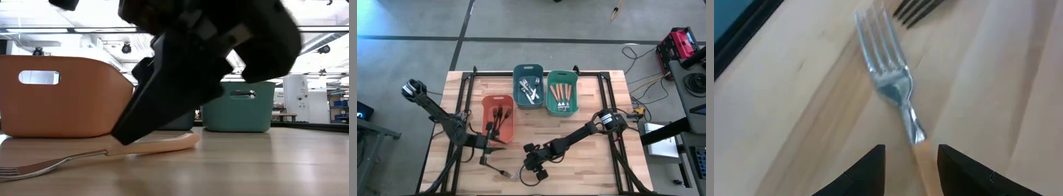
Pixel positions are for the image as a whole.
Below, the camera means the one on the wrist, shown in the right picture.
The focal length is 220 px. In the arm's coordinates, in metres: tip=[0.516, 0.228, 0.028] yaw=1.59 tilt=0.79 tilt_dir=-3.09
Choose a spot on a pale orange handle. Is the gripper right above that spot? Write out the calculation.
Pale orange handle: at (928, 168)
Where the gripper would land: (915, 162)
Gap right in the image ≈ 0.007 m
Gap up in the image ≈ -0.003 m
Image right, in the arm's axes = (cos(yaw), sin(yaw)) = (cos(1.59), sin(1.59)) = (-0.019, 1.000)
Image up, in the arm's axes = (-sin(yaw), cos(yaw)) = (-1.000, -0.019)
Move = gap right · image right + gap up · image up = 0.007 · (-0.019, 1.000) + (-0.003) · (-1.000, -0.019) = (0.003, 0.007) m
Target = tip + move = (0.516, 0.228) + (0.003, 0.007) = (0.519, 0.235) m
Distance to move = √(0.003² + 0.007²) = 0.008 m
Lined up (within 0.02 m)? 0.008 < 0.02, so yes
